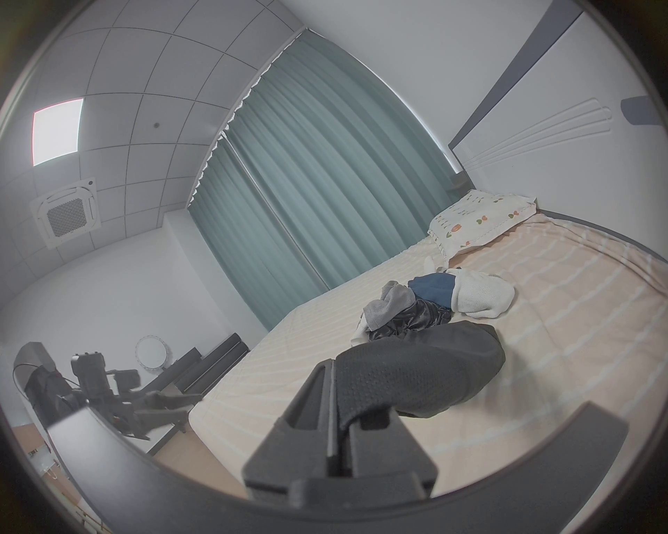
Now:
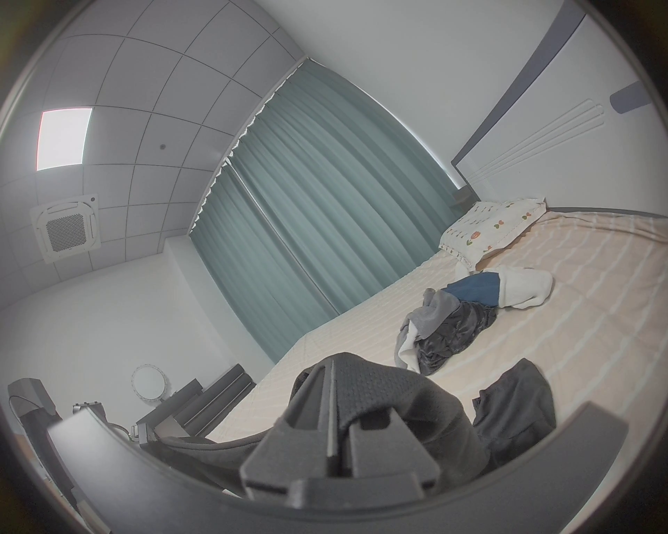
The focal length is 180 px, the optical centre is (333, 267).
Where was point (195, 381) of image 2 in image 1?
[195, 349]
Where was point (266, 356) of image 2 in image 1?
[262, 326]
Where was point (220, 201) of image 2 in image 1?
[217, 175]
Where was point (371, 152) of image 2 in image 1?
[367, 129]
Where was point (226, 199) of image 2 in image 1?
[222, 174]
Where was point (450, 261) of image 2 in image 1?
[433, 249]
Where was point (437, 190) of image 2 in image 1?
[434, 172]
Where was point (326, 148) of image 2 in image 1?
[322, 123]
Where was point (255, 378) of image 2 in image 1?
[250, 346]
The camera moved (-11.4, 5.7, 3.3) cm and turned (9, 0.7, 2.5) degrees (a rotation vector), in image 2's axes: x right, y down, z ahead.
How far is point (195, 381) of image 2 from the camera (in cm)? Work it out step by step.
Match in image 1: (195, 349)
Lens distortion: too large to triangulate
Depth by eye ≈ 170.3 cm
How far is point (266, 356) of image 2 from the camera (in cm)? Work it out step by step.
Match in image 1: (262, 326)
Lens distortion: too large to triangulate
Depth by eye ≈ 268.4 cm
